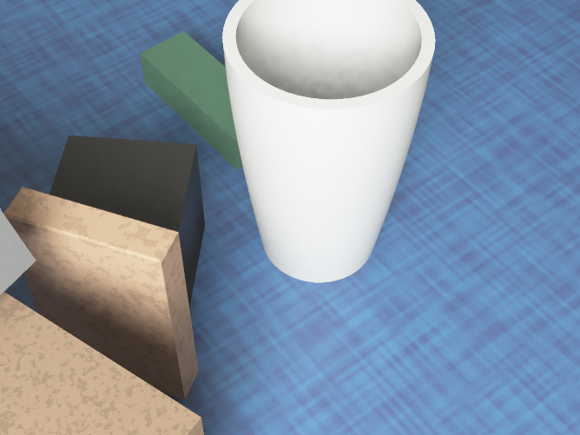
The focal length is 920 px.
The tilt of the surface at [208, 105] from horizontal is 0 degrees.
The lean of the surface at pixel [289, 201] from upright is 6 degrees.
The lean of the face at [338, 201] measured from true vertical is 6 degrees.
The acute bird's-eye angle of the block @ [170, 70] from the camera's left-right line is 50 degrees.
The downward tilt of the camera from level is 51 degrees.
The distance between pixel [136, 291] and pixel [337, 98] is 12.6 cm.
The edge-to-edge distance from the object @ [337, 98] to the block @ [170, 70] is 2.6 cm.
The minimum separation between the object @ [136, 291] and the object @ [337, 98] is 4.8 cm.
